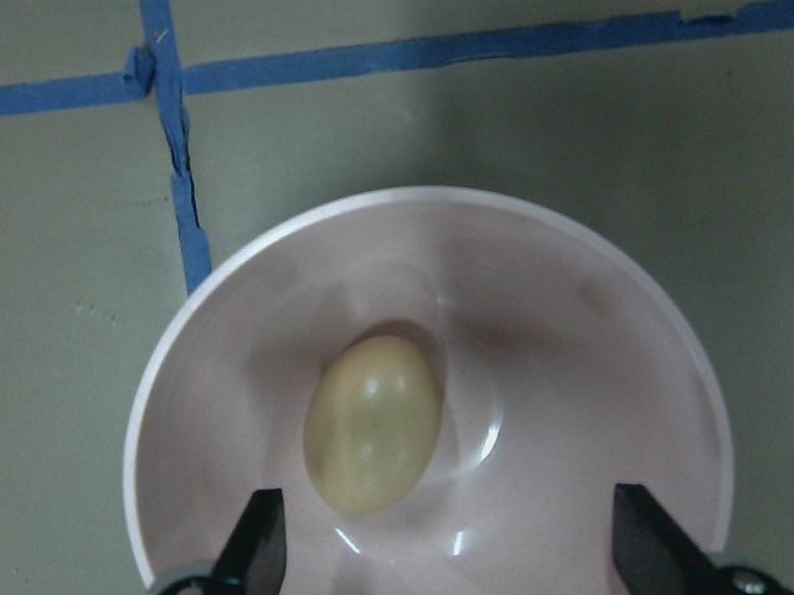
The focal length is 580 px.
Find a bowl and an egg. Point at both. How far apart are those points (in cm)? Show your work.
Bowl: pixel (577, 377), depth ≈ 18.5 cm
Egg: pixel (374, 415), depth ≈ 17.9 cm
Gap across the image ≈ 6.6 cm
Depth gap = 18.5 − 17.9 = 0.6 cm
Distance = √(gap across the image² + depth gap²) = √(6.6² + 0.6²) = 6.6 cm
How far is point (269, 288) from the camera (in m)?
0.152
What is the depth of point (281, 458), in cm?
19.5
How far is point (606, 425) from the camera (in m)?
0.178
